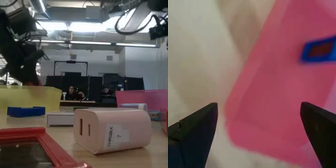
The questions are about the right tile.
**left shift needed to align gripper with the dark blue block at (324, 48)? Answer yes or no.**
no

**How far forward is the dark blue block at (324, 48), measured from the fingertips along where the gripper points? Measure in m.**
0.111 metres

